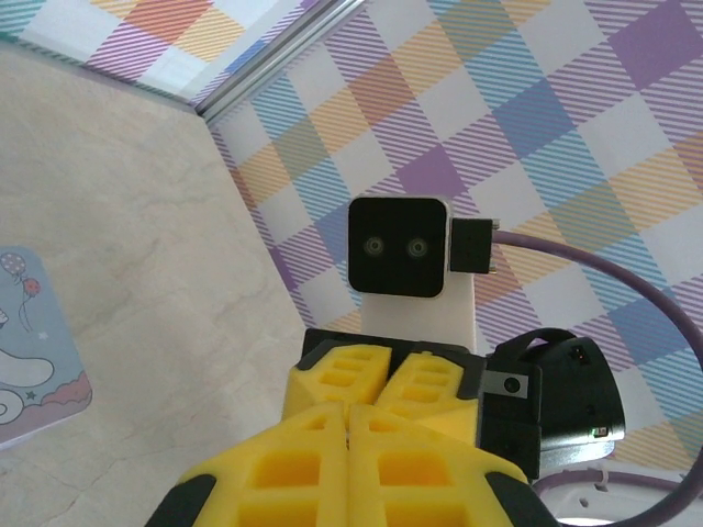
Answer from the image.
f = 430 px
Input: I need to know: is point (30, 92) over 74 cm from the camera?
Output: No
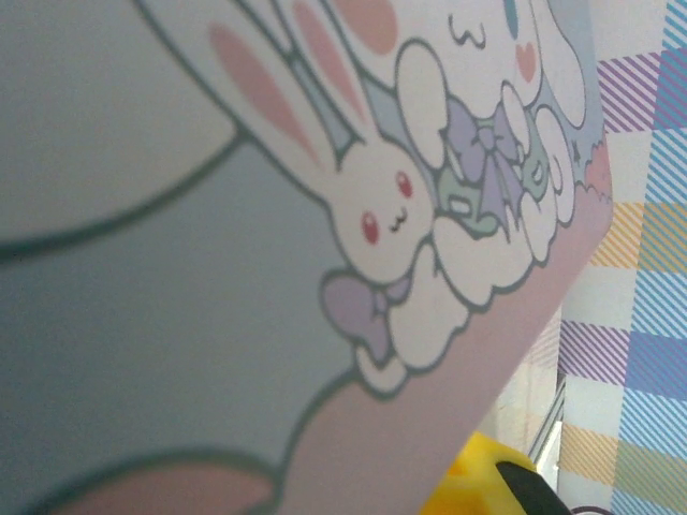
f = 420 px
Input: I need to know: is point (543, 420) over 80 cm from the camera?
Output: No
